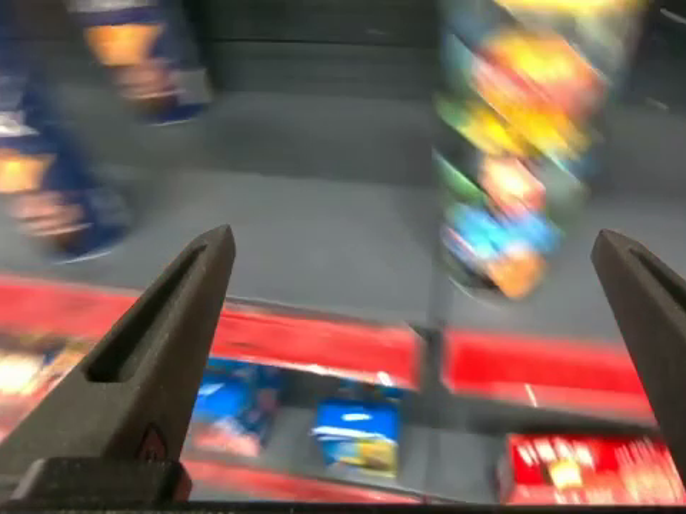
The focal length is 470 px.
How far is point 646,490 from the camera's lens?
1.592ft

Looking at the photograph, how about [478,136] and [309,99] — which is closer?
[478,136]

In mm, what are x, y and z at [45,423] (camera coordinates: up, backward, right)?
(-25, -74, -44)

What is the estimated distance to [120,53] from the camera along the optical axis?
1.499 ft

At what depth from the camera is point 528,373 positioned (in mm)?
311

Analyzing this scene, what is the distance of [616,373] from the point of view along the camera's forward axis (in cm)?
29.2

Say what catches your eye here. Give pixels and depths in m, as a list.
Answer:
- blue can [15,129]: 0.308 m
- green can [522,157]: 0.251 m

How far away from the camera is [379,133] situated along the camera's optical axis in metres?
0.468

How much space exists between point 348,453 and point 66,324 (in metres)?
0.353

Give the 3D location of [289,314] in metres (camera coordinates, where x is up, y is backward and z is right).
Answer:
(-0.041, -0.338, -0.037)

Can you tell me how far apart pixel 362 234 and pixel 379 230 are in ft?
0.048

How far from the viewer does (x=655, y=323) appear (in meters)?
0.093

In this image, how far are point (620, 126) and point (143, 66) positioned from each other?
464mm

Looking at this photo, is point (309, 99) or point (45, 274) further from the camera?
point (309, 99)

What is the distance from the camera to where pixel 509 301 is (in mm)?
326

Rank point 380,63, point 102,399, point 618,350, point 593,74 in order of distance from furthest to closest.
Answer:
1. point 380,63
2. point 618,350
3. point 593,74
4. point 102,399

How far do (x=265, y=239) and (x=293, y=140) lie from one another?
0.132 m

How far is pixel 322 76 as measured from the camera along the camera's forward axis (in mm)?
513
